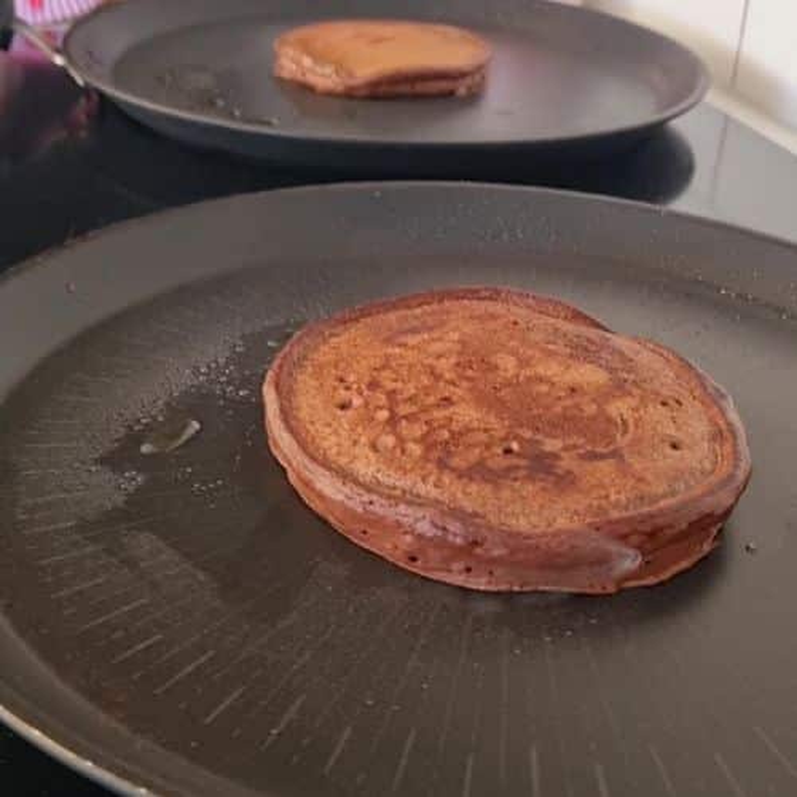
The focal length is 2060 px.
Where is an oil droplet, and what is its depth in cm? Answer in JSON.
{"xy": [169, 437], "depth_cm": 51.3}
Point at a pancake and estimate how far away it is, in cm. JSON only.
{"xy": [507, 442], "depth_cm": 49.2}
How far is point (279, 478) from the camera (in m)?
0.502
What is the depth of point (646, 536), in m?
0.468
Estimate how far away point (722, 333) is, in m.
0.569
